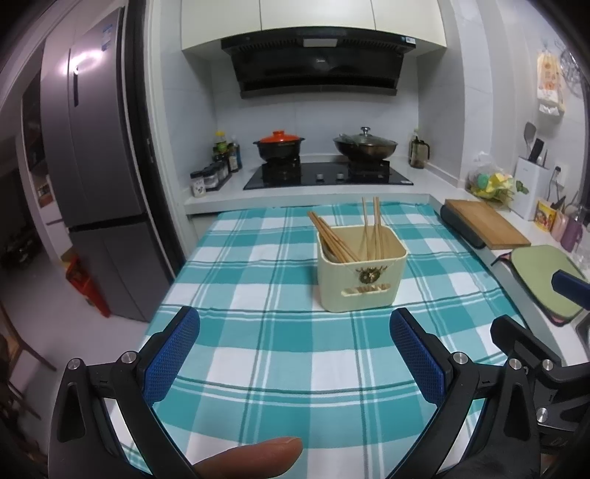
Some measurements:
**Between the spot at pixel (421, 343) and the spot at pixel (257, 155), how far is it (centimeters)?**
About 139.3 cm, straight-line.

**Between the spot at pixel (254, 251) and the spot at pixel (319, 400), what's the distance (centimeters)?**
Roughly 44.0 cm in a straight line.

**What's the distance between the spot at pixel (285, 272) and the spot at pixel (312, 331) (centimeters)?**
Estimated: 18.6 cm.

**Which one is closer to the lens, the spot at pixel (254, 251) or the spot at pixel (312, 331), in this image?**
The spot at pixel (312, 331) sits closer.

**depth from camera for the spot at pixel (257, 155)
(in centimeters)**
Estimated at 131.2 cm.

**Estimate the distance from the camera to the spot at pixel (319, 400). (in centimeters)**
Depth: 28.2 cm.

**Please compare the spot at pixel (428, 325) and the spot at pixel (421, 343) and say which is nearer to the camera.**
The spot at pixel (421, 343) is nearer the lens.

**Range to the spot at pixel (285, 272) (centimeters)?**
It's 55.0 cm away.

